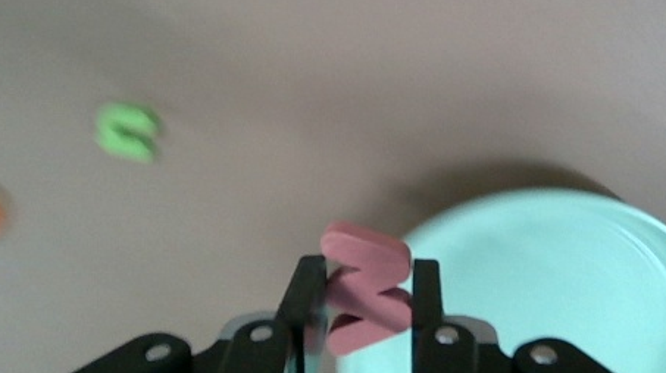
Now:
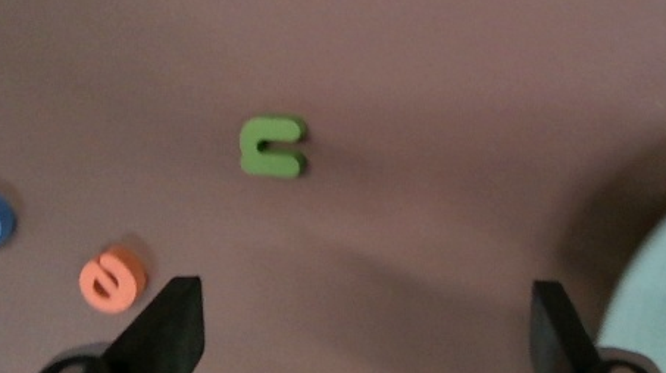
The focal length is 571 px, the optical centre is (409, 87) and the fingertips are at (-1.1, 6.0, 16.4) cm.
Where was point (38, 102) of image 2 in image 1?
out of view
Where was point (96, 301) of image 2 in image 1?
out of view
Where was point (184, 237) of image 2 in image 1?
[42, 191]
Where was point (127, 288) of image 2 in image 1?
out of view
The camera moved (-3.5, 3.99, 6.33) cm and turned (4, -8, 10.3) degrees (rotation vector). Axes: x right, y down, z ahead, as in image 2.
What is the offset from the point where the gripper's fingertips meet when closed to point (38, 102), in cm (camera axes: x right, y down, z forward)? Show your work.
Same point in image 1: out of view, so can't triangulate
Estimated depth ≈ 23.5 cm
Right of the camera = (x - centre x) × depth / focal length = (38 - 409) × 23.5 / 571 = -15.3 cm
Down from the camera = (y - centre y) × depth / focal length = (102 - 87) × 23.5 / 571 = 0.6 cm
Offset = (right, down, depth) - fingertips = (-15.3, 0.6, 23.5) - (-1.1, 6.0, 16.4) = (-14.2, -5.4, 7.1) cm
Between the fingers? no
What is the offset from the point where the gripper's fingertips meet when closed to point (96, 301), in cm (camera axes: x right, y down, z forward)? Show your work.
Same point in image 1: out of view, so can't triangulate
Estimated depth ≈ 24.2 cm
Right of the camera ≈ -13.4 cm
Down from the camera ≈ 9.2 cm
Offset = (right, down, depth) - fingertips = (-13.4, 9.2, 24.2) - (-1.1, 6.0, 16.4) = (-12.3, 3.2, 7.8) cm
Between the fingers? no
